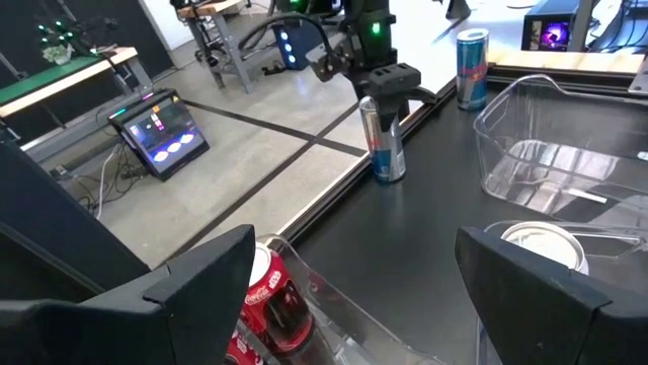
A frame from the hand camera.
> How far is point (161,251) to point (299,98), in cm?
173.7 centimeters
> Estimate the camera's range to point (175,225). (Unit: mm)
2024 millimeters
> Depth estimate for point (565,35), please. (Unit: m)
1.760 meters
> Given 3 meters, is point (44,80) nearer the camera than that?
Yep
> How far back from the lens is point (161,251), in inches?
73.8 inches
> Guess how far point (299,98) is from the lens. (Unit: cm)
296.1 centimeters
